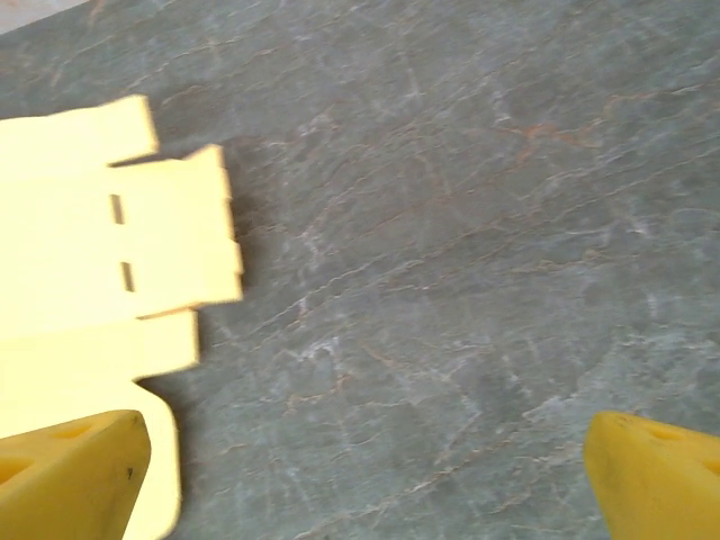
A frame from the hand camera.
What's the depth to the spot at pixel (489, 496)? 21.5 centimeters
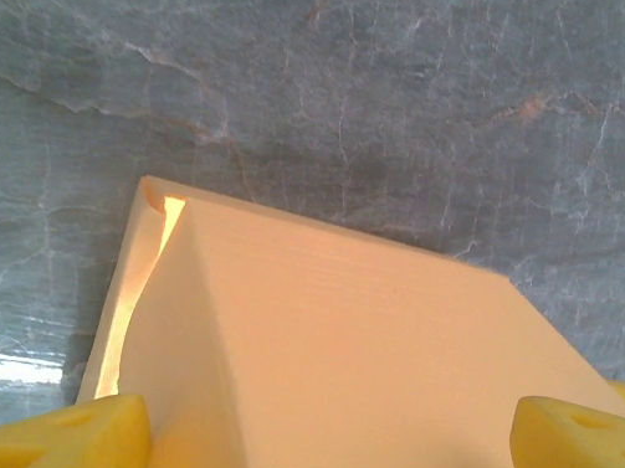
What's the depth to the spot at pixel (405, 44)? 19.5 centimeters
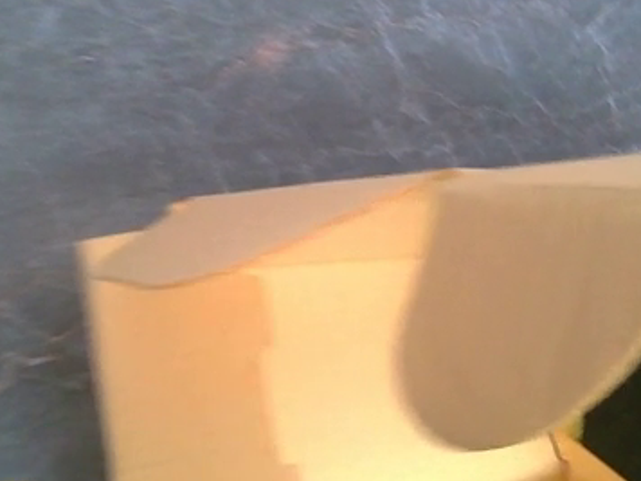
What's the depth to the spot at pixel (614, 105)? 37.6 centimeters
